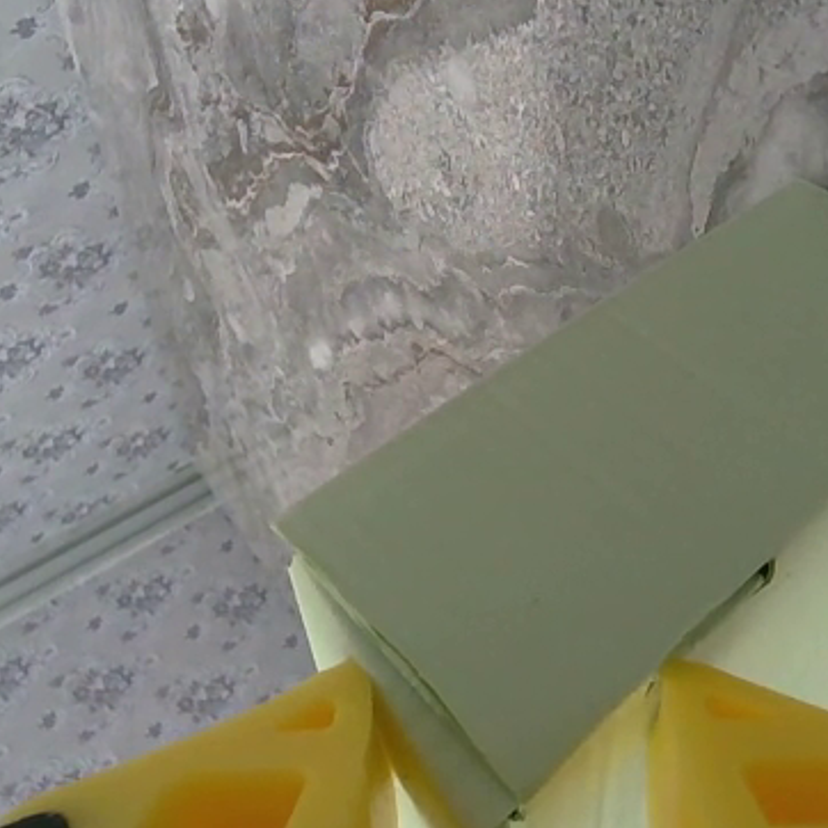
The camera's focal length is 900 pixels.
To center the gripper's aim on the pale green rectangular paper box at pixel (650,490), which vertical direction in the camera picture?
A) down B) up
B) up
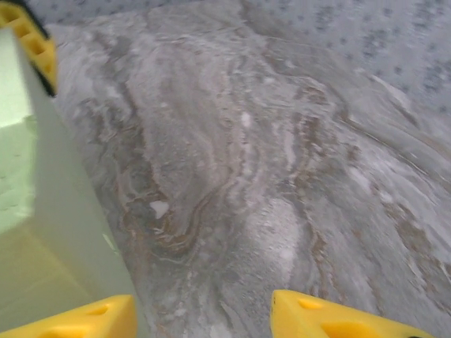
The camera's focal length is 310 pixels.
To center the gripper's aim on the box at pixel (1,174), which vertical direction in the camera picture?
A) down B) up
B) up
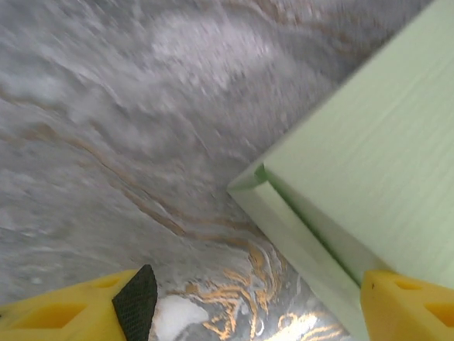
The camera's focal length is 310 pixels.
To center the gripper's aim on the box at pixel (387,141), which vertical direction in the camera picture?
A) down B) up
B) up
